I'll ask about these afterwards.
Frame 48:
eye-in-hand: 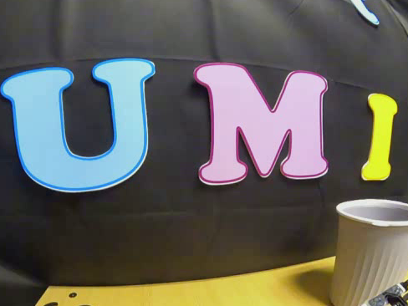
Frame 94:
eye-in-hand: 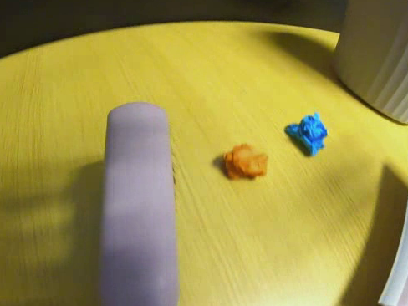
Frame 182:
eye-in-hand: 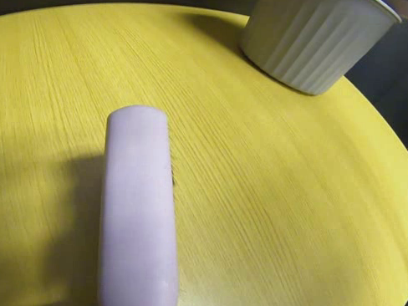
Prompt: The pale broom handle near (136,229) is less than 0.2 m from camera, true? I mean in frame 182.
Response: yes

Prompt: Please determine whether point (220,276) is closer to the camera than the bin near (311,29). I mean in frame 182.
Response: yes

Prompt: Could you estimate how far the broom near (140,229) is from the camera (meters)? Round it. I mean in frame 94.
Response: about 0.10 m

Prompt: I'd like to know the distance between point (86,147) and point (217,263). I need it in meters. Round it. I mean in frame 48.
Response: about 0.45 m

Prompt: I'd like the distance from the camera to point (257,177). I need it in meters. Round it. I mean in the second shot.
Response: about 0.24 m

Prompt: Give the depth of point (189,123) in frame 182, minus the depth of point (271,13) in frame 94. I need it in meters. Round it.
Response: -0.24 m

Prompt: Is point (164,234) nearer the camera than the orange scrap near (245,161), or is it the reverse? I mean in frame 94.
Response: point (164,234)

